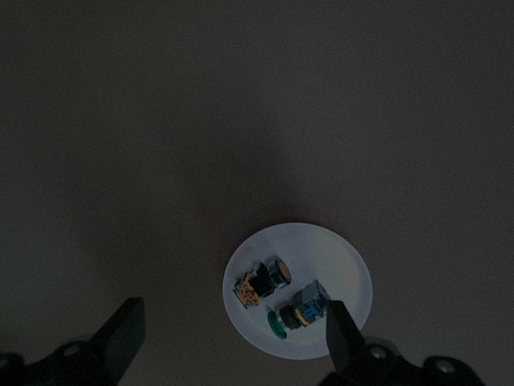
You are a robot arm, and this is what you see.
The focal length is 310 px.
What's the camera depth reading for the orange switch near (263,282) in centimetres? About 37.1 cm
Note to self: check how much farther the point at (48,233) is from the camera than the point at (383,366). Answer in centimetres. About 32.5 cm
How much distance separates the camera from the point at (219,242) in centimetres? About 40.2 cm
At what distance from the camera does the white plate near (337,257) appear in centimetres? About 38.1 cm
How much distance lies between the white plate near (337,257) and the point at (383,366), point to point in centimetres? About 29.0 cm
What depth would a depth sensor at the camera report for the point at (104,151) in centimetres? About 39.3 cm
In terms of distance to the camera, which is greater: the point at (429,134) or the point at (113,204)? The point at (113,204)
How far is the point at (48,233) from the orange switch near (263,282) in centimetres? About 30.4 cm
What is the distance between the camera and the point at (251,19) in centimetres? About 34.5 cm
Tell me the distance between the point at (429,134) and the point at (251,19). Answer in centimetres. About 23.8 cm
